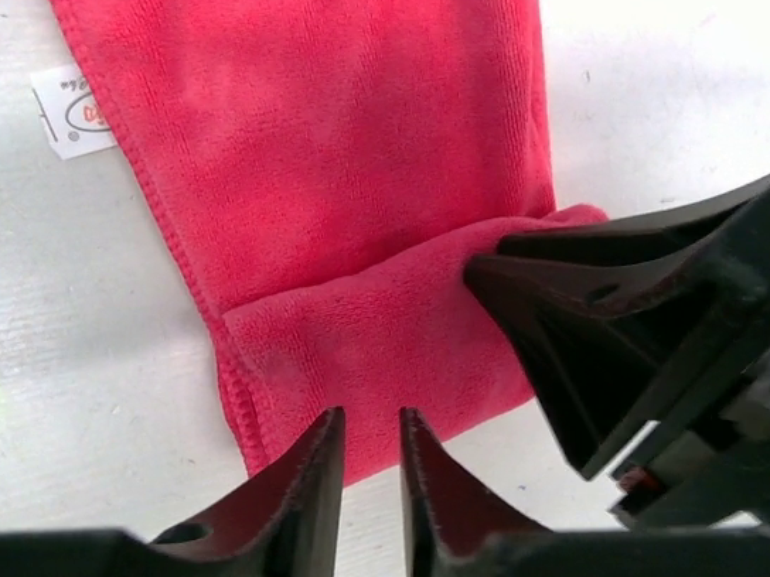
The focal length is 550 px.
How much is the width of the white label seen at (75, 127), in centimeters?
Just about 1.6 cm.
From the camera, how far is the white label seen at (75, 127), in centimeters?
Around 16.4 cm.
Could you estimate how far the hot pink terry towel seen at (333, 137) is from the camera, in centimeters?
18.6 cm from the camera.
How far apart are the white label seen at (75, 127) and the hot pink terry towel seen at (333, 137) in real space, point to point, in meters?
That's roughly 0.078 m.
